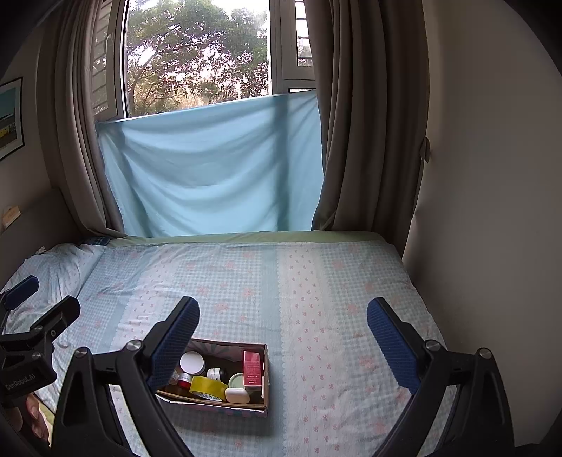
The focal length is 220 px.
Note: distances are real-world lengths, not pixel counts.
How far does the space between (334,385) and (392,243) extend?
2.627 feet

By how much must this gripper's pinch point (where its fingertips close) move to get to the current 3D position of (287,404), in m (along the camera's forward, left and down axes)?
(0.309, -0.014, 0.386)

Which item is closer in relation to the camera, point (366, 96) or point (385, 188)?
point (366, 96)

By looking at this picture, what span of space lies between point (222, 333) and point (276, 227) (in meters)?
0.79

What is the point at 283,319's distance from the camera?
0.66 m

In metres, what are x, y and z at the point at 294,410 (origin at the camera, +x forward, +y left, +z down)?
(0.425, -0.034, 0.431)

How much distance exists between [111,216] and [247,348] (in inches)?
48.32

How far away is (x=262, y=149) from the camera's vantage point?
3.298 feet

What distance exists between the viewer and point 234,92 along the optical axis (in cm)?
86.6

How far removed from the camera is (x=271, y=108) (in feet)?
2.91

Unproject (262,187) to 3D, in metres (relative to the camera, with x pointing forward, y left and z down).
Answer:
(1.121, 0.100, -0.285)

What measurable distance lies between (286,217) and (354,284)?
2.064ft

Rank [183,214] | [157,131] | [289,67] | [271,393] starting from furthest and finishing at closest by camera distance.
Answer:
[183,214], [157,131], [289,67], [271,393]

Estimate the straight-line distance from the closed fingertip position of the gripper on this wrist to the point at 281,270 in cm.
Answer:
70.6

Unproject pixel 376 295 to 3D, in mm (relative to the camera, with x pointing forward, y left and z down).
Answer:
(705, -339, 195)

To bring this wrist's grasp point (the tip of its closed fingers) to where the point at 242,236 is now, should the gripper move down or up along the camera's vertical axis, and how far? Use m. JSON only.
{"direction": "up", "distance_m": 0.056}

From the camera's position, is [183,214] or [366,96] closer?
[366,96]

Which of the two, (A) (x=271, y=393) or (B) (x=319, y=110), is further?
(B) (x=319, y=110)

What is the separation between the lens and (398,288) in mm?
722

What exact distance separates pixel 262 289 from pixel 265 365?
0.33 m

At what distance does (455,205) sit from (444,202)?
66 millimetres

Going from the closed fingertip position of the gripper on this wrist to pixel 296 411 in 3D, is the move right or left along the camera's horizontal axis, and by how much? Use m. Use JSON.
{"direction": "right", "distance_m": 0.038}

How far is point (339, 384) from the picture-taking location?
0.48 metres

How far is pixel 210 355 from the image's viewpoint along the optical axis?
54.1cm

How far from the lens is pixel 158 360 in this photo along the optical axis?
0.221ft

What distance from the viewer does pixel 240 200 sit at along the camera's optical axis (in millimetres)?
1155

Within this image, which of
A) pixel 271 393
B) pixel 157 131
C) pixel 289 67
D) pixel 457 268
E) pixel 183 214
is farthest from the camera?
pixel 183 214
